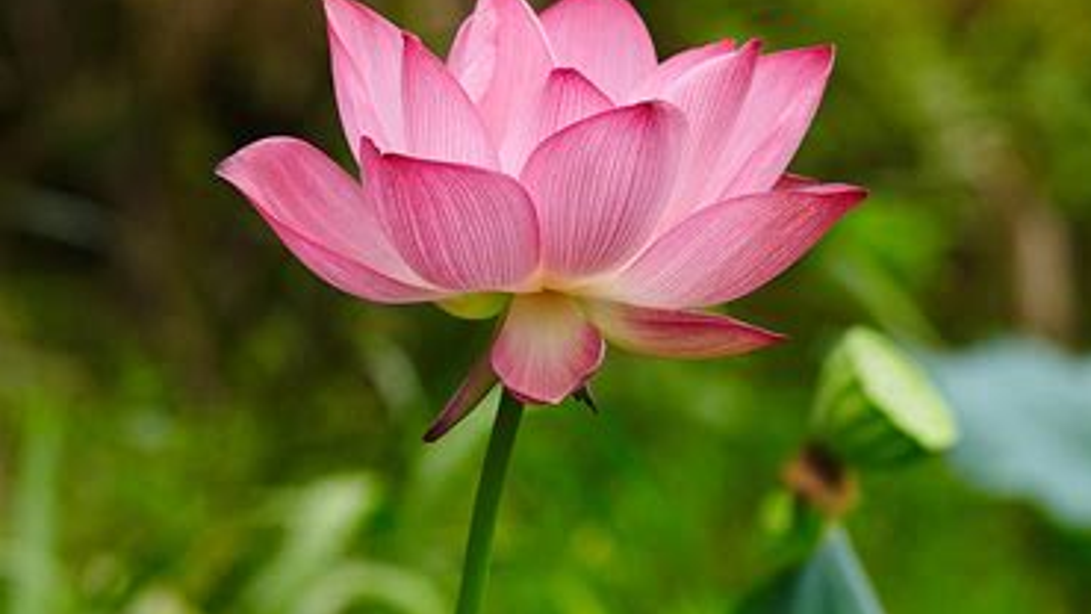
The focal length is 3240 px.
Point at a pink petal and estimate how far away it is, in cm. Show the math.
Location: (729, 246)
Endpoints: (597, 290), (865, 193)
Apparent size = √((865 − 597)² + (290 − 193)²) = 285 px
Real size ≈ 8.5 cm
Distance = focal length × real size ÷ apparent size = 3240 × 8.5 ÷ 285 = 96.6 cm
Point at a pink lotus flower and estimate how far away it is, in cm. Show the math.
Location: (555, 184)
Endpoints: (219, 172), (862, 196)
Apparent size = √((862 − 219)² + (196 − 172)²) = 643 px
Real size ≈ 19.1 cm
Distance = focal length × real size ÷ apparent size = 3240 × 19.1 ÷ 643 = 96.2 cm
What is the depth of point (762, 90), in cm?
98.5
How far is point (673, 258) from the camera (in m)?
0.963
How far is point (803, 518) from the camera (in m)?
1.365
